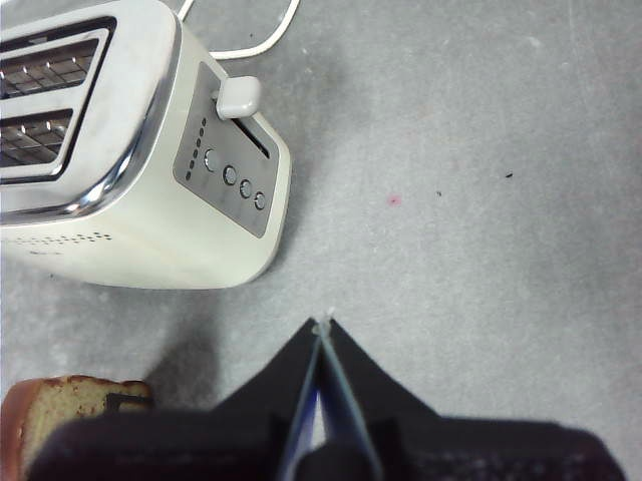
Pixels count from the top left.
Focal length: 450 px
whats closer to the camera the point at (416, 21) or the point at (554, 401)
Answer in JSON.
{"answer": "point at (554, 401)"}

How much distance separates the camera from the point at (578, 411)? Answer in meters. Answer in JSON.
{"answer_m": 0.278}

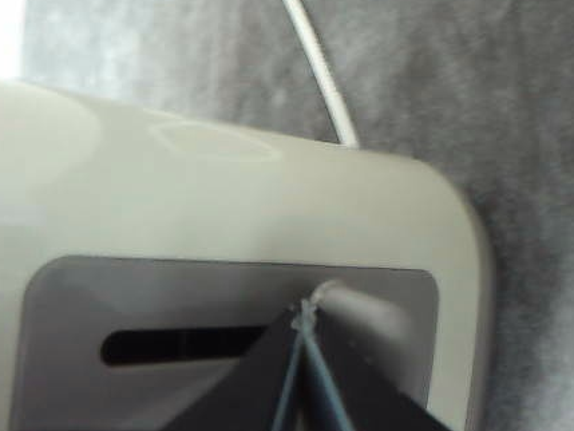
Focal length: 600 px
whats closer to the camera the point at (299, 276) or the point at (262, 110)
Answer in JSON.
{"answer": "point at (299, 276)"}

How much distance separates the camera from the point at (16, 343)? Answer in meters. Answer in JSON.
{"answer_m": 0.104}

